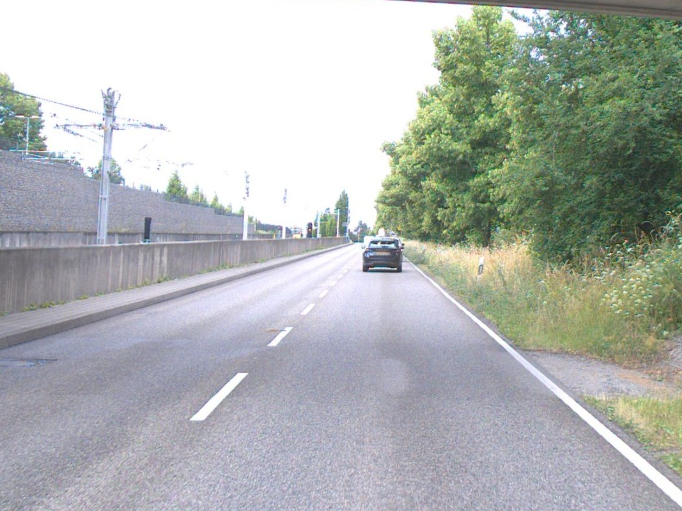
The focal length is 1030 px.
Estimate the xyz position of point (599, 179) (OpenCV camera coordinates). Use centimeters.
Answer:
(521, -146, 2052)

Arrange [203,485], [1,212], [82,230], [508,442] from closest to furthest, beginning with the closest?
[203,485]
[508,442]
[1,212]
[82,230]

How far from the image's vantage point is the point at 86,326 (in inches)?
690

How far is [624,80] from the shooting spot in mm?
19451

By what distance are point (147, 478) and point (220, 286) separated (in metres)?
24.6

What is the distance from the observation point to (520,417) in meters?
8.90

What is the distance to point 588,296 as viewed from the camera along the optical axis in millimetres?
16824

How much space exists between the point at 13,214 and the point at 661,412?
129ft

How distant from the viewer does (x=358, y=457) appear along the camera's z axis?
725cm

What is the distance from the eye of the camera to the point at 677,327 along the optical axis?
15.5m

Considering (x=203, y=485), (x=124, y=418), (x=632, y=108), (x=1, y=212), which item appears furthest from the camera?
(x=1, y=212)

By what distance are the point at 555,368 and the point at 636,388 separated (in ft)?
5.44

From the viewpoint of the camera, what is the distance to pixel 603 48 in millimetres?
22464

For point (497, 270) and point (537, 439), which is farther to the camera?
point (497, 270)

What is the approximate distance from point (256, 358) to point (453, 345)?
3.19 meters

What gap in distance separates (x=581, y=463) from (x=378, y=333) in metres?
9.74

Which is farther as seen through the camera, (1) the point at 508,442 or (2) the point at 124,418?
(2) the point at 124,418

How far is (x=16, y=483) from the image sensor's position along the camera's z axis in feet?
21.6

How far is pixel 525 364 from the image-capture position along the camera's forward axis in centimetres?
1275

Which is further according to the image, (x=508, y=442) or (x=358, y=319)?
(x=358, y=319)

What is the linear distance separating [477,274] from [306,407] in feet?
64.2

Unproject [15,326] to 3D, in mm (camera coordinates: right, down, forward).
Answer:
(-4734, 985, 15462)

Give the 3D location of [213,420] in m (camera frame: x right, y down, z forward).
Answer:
(-1.05, 1.31, 8.73)
